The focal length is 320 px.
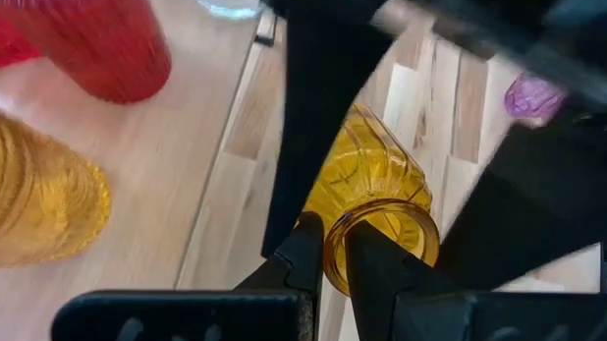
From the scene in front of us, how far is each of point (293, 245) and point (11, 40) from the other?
22.0 centimetres

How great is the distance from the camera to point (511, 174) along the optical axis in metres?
0.100

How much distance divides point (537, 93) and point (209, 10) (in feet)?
1.260

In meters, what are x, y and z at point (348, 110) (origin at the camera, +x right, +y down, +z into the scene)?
(0.010, -0.014, 0.073)

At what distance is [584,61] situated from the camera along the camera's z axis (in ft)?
0.240

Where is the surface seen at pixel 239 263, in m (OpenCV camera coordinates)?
(-0.066, 0.096, 0.327)

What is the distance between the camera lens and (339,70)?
0.067m

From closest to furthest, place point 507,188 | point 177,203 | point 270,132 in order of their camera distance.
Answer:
point 507,188 < point 177,203 < point 270,132

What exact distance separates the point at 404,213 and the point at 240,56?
0.169m

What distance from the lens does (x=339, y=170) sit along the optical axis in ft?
0.346

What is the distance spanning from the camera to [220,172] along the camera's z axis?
0.344 metres

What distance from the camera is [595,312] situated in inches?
1.39

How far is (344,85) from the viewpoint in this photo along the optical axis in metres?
0.069

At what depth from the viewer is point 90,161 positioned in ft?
0.595

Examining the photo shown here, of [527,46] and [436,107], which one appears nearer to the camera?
[527,46]

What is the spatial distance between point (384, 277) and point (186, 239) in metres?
0.152

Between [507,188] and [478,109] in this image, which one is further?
[478,109]

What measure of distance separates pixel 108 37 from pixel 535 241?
0.617 feet

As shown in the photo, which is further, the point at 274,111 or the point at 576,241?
the point at 274,111

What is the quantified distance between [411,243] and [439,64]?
39.1cm

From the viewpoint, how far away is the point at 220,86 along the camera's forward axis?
211 millimetres

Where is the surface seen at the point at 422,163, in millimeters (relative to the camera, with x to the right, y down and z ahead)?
(145, -8, 384)

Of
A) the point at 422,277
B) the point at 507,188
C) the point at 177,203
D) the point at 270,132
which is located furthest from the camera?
the point at 270,132
